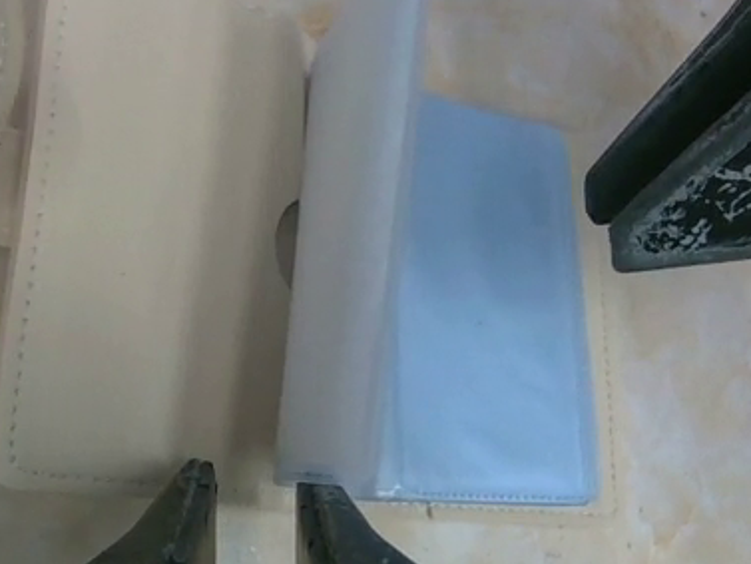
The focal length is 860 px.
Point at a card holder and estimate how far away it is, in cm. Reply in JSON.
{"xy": [345, 405], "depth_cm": 13.6}
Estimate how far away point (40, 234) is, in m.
0.144
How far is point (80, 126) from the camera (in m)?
0.150
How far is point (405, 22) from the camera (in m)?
0.155
